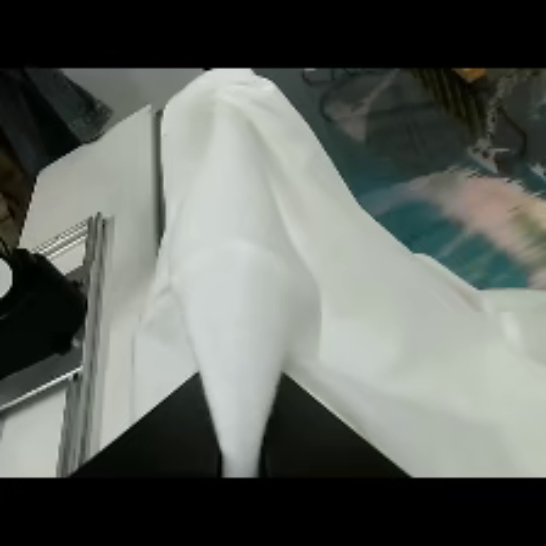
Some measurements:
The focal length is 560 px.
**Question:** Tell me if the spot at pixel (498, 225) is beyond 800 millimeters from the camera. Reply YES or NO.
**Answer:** NO.

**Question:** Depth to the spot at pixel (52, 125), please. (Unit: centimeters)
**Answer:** 141.1 centimeters.

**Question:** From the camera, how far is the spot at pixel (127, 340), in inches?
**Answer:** 23.7 inches.

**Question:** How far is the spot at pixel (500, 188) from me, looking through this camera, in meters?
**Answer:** 0.479 meters.

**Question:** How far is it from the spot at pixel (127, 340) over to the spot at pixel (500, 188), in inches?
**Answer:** 15.3 inches.

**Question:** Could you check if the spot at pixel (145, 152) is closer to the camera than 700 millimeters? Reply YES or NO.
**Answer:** NO.

